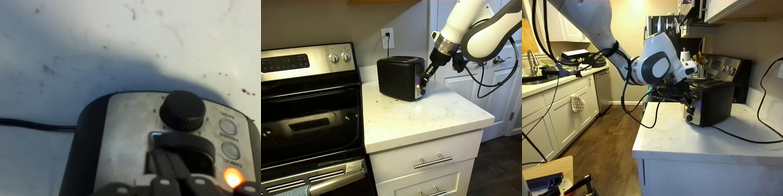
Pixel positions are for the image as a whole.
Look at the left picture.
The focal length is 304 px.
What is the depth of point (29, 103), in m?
0.27
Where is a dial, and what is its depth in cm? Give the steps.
Location: (183, 110)
Opposite edges: (161, 105), (204, 117)
Apparent span = √((204 - 161)² + (117 - 105)²) = 45 px
Actual span ≈ 2.8 cm
Depth = focal length · actual span / apparent span = 304 · 2.8 / 45 = 18.9 cm
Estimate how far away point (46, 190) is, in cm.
38.3
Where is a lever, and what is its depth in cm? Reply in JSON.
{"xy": [197, 143], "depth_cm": 17.7}
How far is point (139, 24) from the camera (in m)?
0.19
